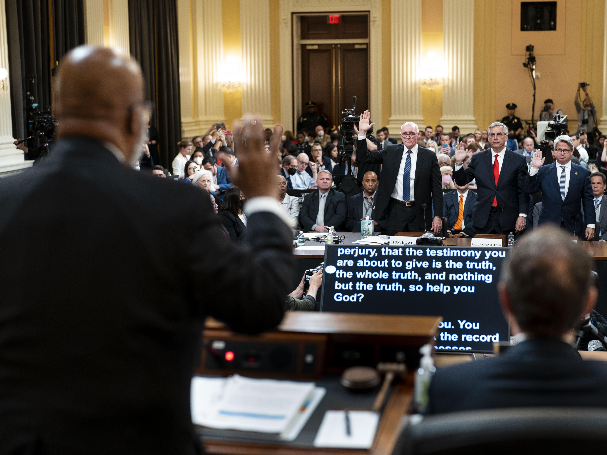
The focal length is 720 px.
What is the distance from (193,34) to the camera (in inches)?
592

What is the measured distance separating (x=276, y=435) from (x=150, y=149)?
39.1ft

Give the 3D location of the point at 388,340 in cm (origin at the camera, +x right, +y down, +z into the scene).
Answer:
(20, 27, 168)

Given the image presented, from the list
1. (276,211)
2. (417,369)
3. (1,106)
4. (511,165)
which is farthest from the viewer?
(1,106)

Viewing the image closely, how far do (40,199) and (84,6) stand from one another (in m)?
10.6

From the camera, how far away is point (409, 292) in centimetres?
291

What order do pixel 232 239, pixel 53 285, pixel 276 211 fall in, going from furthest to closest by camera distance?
pixel 232 239 → pixel 276 211 → pixel 53 285

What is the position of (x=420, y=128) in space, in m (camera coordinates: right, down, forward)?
(2.41, -2.04, 14.75)

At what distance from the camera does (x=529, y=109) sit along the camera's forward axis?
15222 millimetres

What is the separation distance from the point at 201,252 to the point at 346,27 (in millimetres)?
15575

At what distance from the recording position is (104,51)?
124cm

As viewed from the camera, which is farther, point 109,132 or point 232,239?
point 232,239

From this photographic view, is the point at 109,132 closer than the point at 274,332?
Yes

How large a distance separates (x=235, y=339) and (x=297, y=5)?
1471cm

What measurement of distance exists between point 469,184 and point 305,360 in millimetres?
6814

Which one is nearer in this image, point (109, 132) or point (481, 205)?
point (109, 132)

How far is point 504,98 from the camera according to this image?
15.3m

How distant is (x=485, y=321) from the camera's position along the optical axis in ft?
9.24

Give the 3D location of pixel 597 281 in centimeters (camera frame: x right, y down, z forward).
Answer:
(208, 39, 503)

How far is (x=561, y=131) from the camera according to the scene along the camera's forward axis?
7120 millimetres

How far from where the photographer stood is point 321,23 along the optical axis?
53.0 ft

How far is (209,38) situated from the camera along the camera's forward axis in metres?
15.4

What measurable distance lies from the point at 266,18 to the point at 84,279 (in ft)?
49.5
